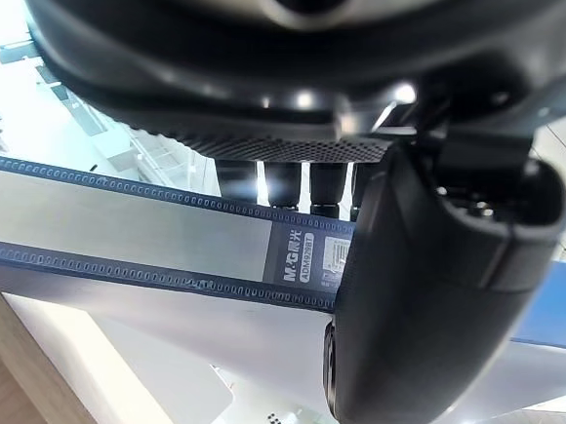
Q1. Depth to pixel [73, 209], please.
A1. around 106 mm

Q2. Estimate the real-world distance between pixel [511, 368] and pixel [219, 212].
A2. around 133 mm

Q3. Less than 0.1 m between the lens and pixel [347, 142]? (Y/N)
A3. Y

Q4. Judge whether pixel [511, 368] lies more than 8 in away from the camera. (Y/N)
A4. N

